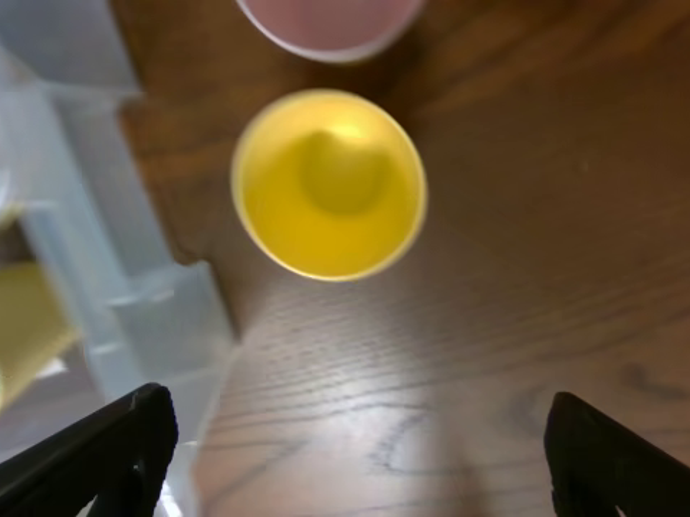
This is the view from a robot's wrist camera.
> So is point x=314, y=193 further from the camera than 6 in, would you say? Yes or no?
yes
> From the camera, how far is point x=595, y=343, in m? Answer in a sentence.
Measured from the camera, point x=595, y=343 is 0.281 m away.
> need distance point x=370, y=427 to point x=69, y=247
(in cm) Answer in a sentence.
A straight line from point x=370, y=427 to point x=69, y=247 would be 22.0 cm long.
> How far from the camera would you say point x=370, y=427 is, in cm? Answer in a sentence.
Point x=370, y=427 is at a depth of 30.7 cm.
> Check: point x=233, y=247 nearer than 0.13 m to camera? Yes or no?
no
